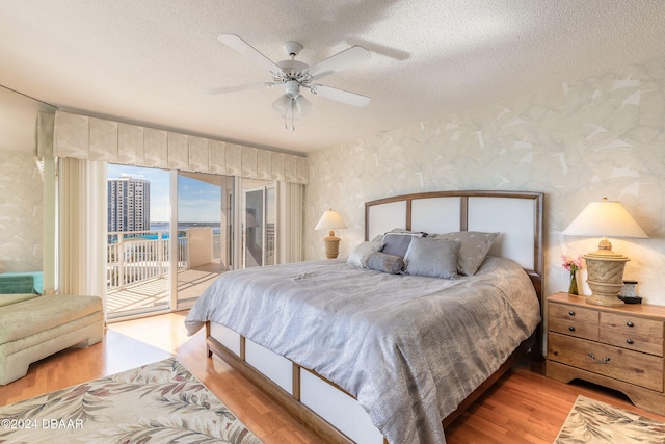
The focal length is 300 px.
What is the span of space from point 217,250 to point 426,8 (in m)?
4.31

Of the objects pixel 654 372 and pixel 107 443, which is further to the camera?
pixel 654 372

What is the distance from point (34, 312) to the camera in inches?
102

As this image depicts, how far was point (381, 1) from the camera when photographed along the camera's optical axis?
5.53ft

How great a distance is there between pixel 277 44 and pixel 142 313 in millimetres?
3765

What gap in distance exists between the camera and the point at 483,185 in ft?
10.6

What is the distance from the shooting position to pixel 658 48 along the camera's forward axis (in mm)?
2133

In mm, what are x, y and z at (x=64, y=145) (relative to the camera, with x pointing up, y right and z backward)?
(840, -2924, -3287)

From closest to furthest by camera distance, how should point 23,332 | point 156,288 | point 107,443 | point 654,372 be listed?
point 107,443
point 654,372
point 23,332
point 156,288

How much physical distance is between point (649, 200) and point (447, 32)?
80.0 inches

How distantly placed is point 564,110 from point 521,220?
3.42 ft

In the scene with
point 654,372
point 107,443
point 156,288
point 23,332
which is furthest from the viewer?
point 156,288

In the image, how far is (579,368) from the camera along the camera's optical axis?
7.56ft

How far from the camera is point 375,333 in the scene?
141 centimetres

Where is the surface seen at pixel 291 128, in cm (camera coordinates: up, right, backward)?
(124, -54, -399)

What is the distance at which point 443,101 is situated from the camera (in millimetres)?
3092

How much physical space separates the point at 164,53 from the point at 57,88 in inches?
58.6

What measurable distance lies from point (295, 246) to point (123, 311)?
264 cm

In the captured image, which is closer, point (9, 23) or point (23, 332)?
point (9, 23)

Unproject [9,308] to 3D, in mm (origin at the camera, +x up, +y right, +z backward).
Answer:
(-780, -2916, -2719)

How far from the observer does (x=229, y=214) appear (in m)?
4.84

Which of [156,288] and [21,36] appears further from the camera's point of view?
[156,288]

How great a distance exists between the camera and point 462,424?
1.87 meters
